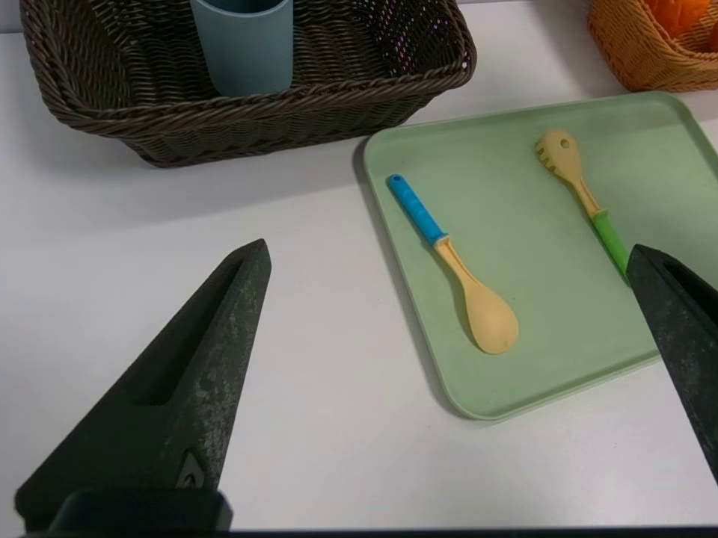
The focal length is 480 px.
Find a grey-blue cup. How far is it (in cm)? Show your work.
Pixel: (245, 27)
Opposite edges: (202, 48), (292, 48)
Size in the image = 292 - 202 = 90 px
Physical size: about 6.5 cm
Distance = focal length * physical size / size in the image = 480 * 6.5 / 90 = 34.7 cm
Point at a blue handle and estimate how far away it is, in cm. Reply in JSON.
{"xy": [402, 189], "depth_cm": 42.0}
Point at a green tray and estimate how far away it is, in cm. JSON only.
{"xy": [505, 208], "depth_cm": 44.5}
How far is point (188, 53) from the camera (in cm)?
43.0
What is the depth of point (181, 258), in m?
0.369
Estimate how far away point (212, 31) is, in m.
0.333
